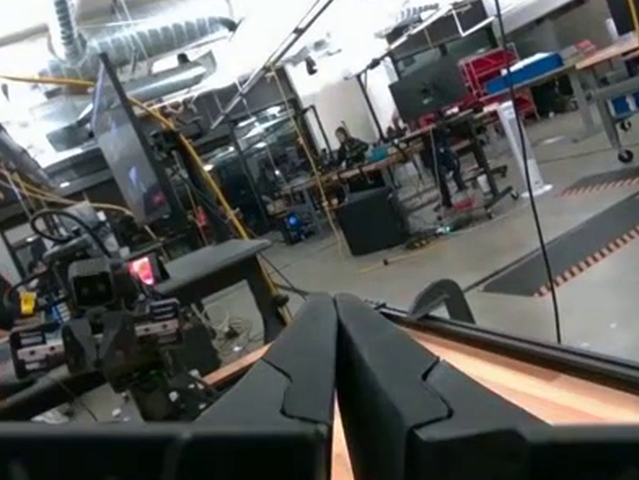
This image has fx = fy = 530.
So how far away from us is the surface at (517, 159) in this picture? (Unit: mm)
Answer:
approximately 4768 mm
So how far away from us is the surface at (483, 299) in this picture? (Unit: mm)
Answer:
approximately 2989 mm
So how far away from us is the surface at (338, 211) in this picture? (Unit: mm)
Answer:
approximately 4875 mm
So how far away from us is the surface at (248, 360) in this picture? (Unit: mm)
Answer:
approximately 884 mm
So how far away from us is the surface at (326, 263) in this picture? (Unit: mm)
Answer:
approximately 5087 mm
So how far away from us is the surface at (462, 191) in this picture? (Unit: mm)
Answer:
approximately 4873 mm
